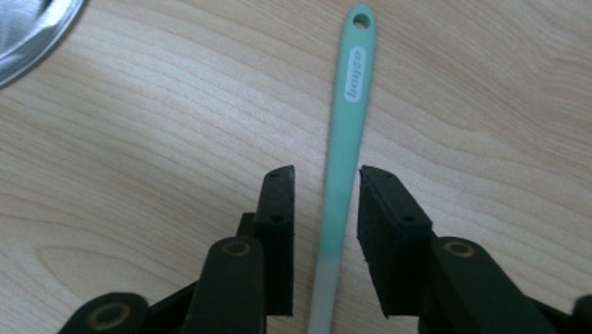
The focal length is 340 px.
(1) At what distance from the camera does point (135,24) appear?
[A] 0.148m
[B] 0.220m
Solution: [A]
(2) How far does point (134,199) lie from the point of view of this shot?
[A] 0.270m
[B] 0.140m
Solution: [B]
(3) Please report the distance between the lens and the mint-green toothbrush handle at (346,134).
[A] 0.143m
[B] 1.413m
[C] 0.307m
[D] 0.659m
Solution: [A]
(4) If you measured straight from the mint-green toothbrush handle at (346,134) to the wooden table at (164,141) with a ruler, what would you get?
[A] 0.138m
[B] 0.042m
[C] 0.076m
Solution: [C]
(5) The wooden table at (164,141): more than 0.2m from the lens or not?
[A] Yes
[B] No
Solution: [B]
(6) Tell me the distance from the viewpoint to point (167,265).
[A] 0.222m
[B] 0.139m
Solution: [B]
